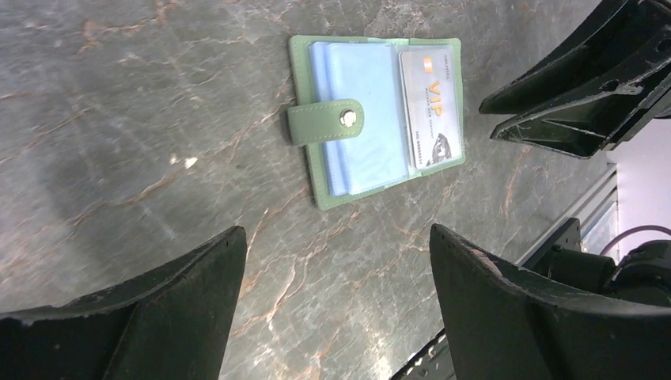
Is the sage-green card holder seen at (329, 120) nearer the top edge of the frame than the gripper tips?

yes

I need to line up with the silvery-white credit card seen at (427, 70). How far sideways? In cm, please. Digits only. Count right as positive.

6.8

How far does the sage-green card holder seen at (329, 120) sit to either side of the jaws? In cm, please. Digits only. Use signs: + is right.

-0.4

